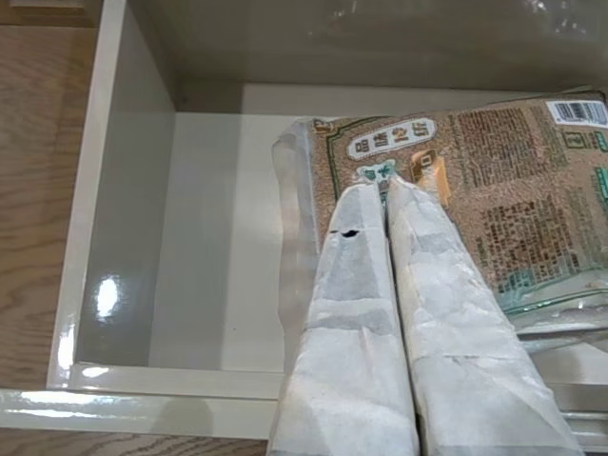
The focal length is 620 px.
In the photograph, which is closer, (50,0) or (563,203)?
(563,203)

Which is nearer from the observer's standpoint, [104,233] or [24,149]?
[104,233]

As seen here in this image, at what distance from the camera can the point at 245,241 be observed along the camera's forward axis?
548 mm

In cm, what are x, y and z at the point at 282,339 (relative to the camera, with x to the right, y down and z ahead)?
(-1.8, 9.2, 51.7)

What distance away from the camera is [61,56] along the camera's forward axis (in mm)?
1069

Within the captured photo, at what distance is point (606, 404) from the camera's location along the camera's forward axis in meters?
0.358

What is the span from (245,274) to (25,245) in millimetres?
583

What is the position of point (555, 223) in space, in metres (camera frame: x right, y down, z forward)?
(0.191, -0.004, 0.465)

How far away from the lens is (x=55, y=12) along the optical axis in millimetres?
1059

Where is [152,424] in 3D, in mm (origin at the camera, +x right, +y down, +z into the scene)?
(-87, 113, 361)

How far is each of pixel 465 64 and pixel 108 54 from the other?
0.288 meters

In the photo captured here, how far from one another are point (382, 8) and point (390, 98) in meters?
0.137

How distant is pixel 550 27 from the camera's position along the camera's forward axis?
45.9 centimetres

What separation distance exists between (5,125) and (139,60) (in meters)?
0.678

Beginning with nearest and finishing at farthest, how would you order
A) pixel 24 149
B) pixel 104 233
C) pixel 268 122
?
pixel 104 233 < pixel 268 122 < pixel 24 149

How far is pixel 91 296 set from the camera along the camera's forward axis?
0.397 m

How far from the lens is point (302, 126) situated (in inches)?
22.57

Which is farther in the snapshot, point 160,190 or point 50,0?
point 50,0

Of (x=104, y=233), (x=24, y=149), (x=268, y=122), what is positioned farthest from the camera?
(x=24, y=149)

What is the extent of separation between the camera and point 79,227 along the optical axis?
1.288ft

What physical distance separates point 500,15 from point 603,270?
7.83 inches

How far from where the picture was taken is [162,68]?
0.529 m

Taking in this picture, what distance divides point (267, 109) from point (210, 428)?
320 millimetres
